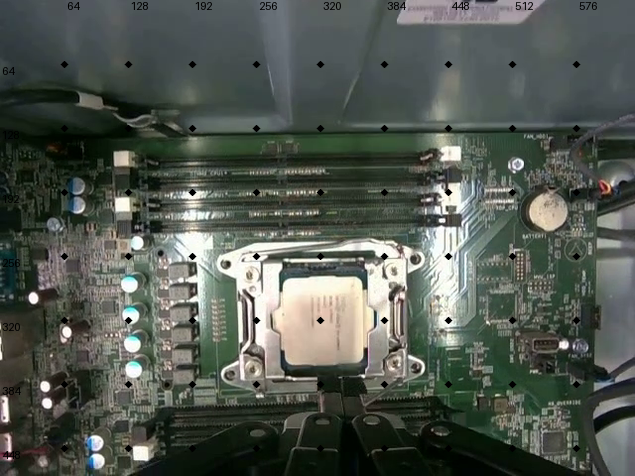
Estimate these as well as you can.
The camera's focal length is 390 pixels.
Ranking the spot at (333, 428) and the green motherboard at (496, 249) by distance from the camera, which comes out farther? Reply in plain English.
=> Of the pair the spot at (333, 428) and the green motherboard at (496, 249), the one farther out is the green motherboard at (496, 249).
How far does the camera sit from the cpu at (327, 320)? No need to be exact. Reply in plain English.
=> The camera is separated from the cpu at (327, 320) by 0.19 m.
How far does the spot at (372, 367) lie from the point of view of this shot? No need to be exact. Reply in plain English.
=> Looking through the camera, the spot at (372, 367) is about 0.20 m away.
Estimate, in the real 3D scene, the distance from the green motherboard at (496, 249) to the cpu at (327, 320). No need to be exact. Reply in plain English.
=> A straight line from the green motherboard at (496, 249) to the cpu at (327, 320) would be 0.10 m long.
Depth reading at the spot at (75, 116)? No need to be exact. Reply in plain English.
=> Measured from the camera, the spot at (75, 116) is 0.16 m away.
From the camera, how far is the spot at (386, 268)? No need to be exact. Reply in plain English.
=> The estimated depth of the spot at (386, 268) from the camera is 0.19 m.
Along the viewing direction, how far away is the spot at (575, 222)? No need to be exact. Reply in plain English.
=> The z-distance from the camera to the spot at (575, 222) is 0.20 m.
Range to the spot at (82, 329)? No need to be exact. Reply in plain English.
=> Looking through the camera, the spot at (82, 329) is about 0.19 m away.
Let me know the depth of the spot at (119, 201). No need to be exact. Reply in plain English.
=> The camera sees the spot at (119, 201) at a depth of 0.18 m.
